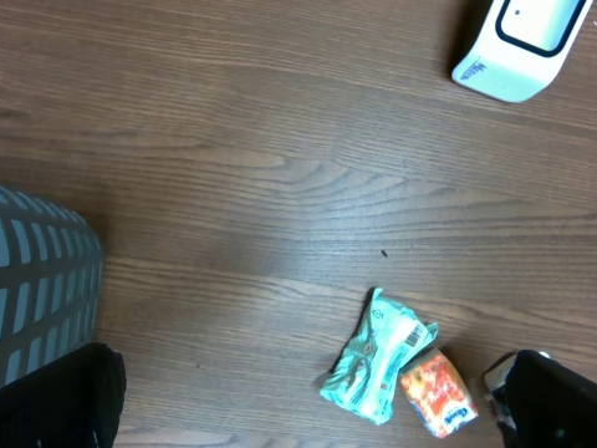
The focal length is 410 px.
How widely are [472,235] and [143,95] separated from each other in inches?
14.49

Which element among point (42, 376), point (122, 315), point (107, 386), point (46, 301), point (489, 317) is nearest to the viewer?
point (42, 376)

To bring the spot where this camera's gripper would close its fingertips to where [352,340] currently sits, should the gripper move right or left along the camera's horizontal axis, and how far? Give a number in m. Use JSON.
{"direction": "right", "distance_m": 0.052}

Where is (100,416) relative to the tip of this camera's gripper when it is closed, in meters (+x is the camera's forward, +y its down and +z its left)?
(-0.003, 0.009, 0.047)

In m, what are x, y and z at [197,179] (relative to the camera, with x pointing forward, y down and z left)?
(0.404, -0.044, 0.100)

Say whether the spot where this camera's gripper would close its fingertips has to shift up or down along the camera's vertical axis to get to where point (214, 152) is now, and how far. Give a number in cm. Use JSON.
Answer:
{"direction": "up", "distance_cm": 10.5}

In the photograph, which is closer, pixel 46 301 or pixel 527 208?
pixel 46 301

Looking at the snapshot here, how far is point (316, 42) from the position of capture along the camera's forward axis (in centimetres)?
41.7

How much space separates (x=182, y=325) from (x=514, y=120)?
0.416 m

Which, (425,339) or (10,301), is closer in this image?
(10,301)

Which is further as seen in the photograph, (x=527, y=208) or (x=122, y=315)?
(x=527, y=208)

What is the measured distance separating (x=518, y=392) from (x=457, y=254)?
36.0 cm

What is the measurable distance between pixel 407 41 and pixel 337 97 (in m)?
0.099

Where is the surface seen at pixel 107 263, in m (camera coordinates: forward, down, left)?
(0.394, 0.038, 0.184)

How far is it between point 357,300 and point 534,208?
22.4 cm

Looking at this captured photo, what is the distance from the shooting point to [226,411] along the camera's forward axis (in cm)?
40.5

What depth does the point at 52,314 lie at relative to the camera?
264mm

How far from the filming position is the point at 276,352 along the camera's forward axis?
40.9cm

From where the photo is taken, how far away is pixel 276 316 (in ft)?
1.344

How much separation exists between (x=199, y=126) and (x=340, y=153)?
0.472 ft

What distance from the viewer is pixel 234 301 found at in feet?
1.332

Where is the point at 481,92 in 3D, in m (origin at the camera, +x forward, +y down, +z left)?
(0.433, -0.143, -0.201)

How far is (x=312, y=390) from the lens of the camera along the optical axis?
413 millimetres

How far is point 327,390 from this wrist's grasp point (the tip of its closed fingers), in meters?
0.325

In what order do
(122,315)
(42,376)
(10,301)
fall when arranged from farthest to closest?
(122,315) > (10,301) > (42,376)

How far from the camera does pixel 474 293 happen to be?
430mm

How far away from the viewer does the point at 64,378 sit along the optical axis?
0.259ft
